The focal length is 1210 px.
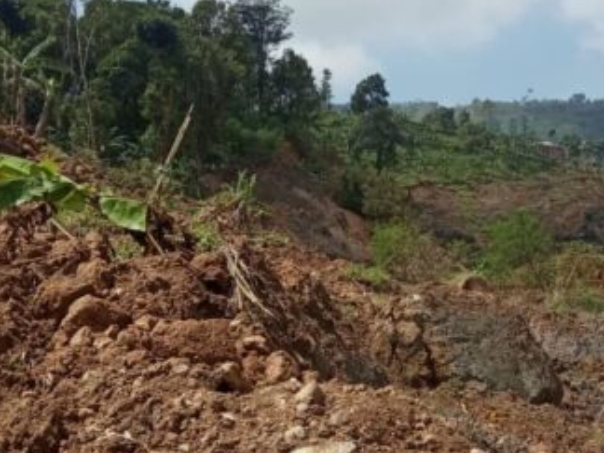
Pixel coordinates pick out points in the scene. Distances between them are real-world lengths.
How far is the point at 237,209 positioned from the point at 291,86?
3242 cm

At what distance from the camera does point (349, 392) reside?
458cm

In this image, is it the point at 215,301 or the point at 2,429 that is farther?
the point at 215,301

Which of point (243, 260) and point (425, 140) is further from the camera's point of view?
point (425, 140)

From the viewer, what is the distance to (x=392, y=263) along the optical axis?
62.5ft

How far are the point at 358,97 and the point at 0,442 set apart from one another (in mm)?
49015

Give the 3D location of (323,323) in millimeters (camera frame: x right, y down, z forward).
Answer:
(129, 583, 7251)

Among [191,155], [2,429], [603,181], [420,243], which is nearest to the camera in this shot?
[2,429]

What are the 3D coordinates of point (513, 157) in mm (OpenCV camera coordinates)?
(9635, -3120, 55679)

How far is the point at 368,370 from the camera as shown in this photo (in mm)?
7281

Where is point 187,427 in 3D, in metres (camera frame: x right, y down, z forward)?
(-0.39, 0.69, 4.09)

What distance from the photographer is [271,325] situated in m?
5.45

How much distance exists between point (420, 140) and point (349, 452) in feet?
176

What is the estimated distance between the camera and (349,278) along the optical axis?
1188 cm

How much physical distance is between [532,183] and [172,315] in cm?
4384

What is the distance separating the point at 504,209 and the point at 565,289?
23.7m

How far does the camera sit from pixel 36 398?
4472mm

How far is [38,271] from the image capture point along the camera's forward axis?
5.57m

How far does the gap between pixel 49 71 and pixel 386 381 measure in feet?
75.6

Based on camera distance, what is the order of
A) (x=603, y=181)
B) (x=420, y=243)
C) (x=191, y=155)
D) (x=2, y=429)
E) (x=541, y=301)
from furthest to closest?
(x=603, y=181) > (x=191, y=155) > (x=420, y=243) > (x=541, y=301) > (x=2, y=429)

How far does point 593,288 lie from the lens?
71.8 ft

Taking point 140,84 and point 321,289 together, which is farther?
point 140,84

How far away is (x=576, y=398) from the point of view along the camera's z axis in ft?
39.7
